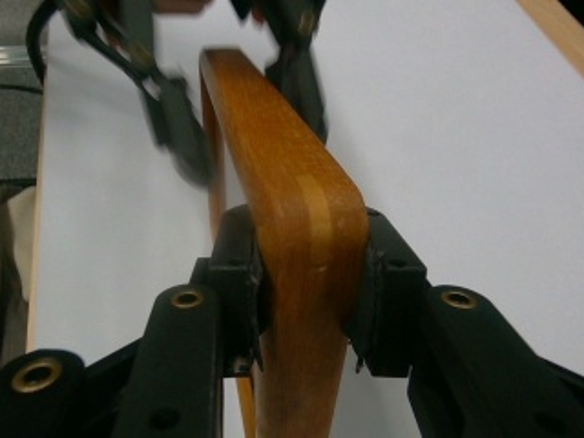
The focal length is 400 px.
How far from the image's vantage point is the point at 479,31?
43.2 cm

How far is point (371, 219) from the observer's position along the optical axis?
9.4 centimetres

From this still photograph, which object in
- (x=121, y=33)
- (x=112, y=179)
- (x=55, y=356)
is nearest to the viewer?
(x=55, y=356)

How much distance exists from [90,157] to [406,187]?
0.239 metres

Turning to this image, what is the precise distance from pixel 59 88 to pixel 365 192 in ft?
0.859

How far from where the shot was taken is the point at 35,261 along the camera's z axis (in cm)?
23.8

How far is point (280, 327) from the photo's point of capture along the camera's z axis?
8.8 cm

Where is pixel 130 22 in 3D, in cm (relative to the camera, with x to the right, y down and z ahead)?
(-5.0, -6.0, 11.8)

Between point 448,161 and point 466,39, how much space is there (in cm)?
17.4

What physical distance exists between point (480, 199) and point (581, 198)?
0.086 meters

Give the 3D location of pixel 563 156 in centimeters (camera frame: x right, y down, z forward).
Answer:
(22.9, -5.4, 35.5)

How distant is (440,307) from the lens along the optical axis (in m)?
0.071

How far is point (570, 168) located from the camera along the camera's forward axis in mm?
349

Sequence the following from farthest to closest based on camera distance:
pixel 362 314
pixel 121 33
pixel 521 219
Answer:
pixel 521 219 → pixel 121 33 → pixel 362 314

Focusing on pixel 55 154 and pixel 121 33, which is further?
pixel 55 154

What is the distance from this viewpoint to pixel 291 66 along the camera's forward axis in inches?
5.61

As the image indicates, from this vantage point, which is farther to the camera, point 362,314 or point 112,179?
point 112,179

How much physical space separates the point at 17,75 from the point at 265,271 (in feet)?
4.424

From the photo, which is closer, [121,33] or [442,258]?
[121,33]

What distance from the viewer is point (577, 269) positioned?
0.978 feet

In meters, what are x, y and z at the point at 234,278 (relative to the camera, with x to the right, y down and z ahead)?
(-0.011, 0.011, 0.074)

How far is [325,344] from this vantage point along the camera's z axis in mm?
93
